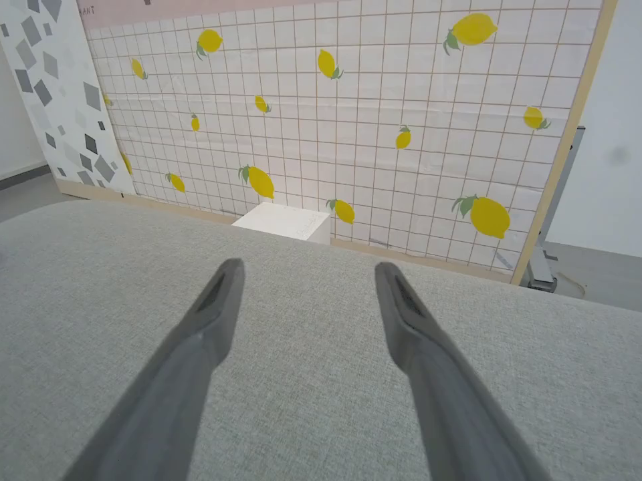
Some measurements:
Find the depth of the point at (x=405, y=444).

6.6 in, roughly.

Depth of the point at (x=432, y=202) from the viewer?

Approximately 30.4 in.

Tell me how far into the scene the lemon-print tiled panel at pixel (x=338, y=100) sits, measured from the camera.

29.2 in from the camera.

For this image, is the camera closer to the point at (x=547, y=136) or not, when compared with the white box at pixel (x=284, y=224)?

Yes

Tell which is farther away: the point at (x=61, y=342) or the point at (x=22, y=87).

I'd go with the point at (x=22, y=87).

